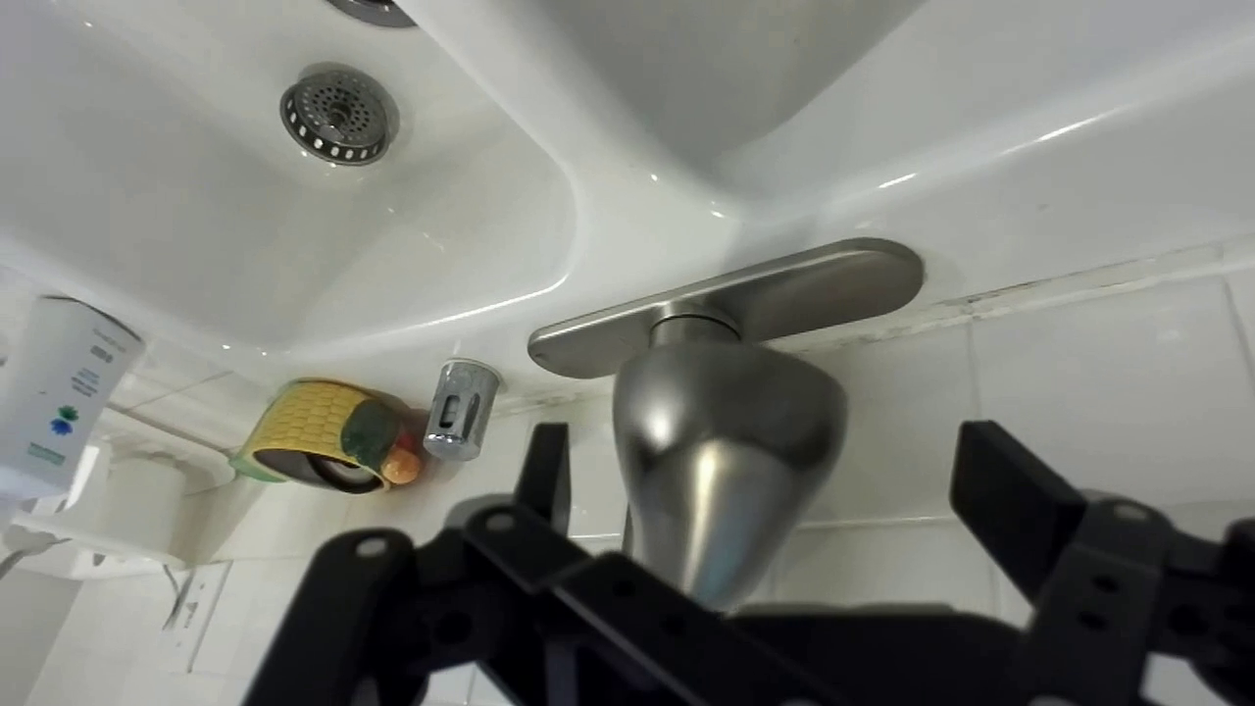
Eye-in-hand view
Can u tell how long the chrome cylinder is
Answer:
I'd say 2.9 in.
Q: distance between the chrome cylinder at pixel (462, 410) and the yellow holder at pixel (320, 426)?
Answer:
Best guess: 5.2 in.
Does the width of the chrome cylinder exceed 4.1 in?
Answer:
No
